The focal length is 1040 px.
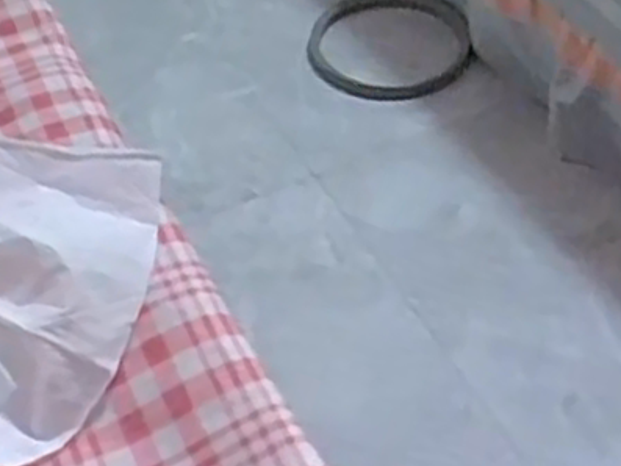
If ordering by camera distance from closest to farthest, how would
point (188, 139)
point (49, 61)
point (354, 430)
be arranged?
point (49, 61)
point (354, 430)
point (188, 139)

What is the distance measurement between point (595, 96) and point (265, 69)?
54.3cm

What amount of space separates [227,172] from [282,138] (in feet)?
0.342

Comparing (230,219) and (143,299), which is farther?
(230,219)

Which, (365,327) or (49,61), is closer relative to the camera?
(49,61)

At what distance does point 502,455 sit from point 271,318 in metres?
0.320

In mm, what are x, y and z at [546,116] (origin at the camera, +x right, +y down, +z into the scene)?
(330, -163, 1426)

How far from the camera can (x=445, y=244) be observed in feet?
4.413

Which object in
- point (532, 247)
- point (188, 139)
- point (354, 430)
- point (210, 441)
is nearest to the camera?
point (210, 441)

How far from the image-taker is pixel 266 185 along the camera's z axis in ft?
4.734

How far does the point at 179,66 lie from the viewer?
168.8cm

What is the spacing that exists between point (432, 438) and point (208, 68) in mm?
789

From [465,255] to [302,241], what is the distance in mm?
213

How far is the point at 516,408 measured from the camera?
3.815 ft

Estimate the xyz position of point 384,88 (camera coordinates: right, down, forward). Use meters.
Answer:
(0.114, -0.224, 1.587)

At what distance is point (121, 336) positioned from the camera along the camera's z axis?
29.9 centimetres

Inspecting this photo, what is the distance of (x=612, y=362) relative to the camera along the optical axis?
1210 mm

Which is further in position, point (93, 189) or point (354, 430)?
point (354, 430)

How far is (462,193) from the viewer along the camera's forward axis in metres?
1.412

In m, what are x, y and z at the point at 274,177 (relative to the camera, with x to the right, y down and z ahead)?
(-0.050, -0.079, 1.455)

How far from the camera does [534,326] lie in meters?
1.248

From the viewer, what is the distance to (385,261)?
133.1cm
